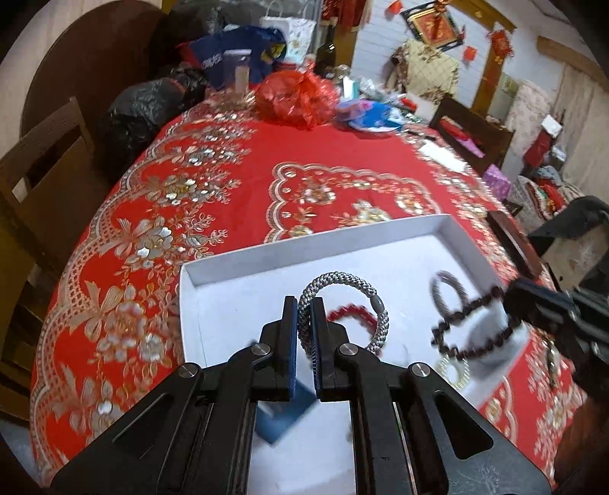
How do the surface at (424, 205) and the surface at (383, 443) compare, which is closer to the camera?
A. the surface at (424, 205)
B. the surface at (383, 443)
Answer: B
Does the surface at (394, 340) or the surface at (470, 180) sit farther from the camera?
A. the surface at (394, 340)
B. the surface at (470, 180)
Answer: B
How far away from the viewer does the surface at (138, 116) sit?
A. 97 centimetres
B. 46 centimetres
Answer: B
